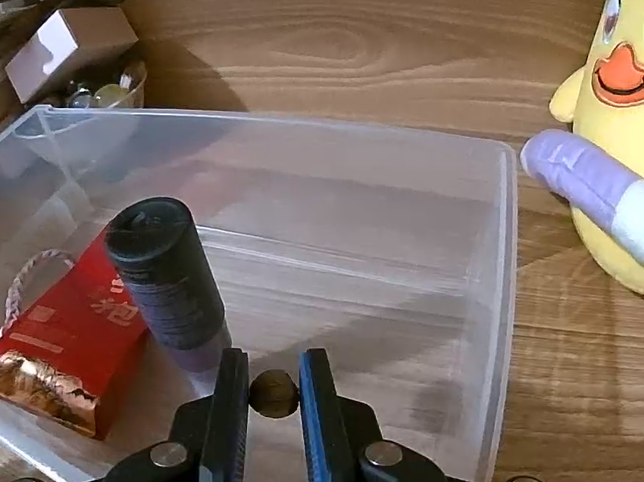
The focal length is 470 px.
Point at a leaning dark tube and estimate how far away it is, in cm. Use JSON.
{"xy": [170, 285], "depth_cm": 12.5}
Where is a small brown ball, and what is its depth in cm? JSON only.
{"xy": [273, 396], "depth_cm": 11.5}
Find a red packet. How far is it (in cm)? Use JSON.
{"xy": [79, 331], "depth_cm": 18.7}
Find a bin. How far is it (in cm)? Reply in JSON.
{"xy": [508, 278], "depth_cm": 11.7}
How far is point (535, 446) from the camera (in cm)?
14.7
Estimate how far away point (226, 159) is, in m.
0.22
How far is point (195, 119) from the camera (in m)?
0.21
